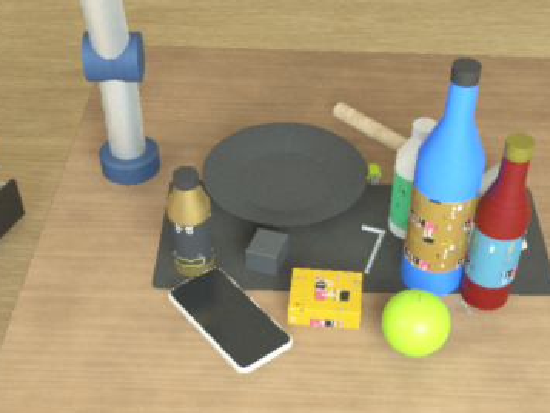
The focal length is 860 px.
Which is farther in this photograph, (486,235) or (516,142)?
(486,235)

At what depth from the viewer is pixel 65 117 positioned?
2.436 m

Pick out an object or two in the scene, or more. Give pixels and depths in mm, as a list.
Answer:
- block (267,251): 1065 mm
- phone (230,319): 1012 mm
- bottle (446,190): 943 mm
- box (325,298): 1011 mm

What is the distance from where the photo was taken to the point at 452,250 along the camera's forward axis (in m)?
1.003

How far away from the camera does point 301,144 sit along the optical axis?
1.273 metres

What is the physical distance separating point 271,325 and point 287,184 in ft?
0.881

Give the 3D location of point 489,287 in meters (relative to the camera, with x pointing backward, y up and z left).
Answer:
(-1.006, -0.096, -0.254)

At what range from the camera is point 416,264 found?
3.378 ft

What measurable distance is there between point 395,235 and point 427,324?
0.221 m

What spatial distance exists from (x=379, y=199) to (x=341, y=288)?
0.690ft

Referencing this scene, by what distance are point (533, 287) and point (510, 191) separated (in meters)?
0.190

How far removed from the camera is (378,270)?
1085 millimetres

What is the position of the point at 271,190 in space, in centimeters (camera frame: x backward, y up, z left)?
(-120.0, 2.2, 0.3)

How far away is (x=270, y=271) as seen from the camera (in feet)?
3.530

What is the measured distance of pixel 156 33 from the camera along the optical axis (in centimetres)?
278.6

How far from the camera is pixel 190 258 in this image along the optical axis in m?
1.058
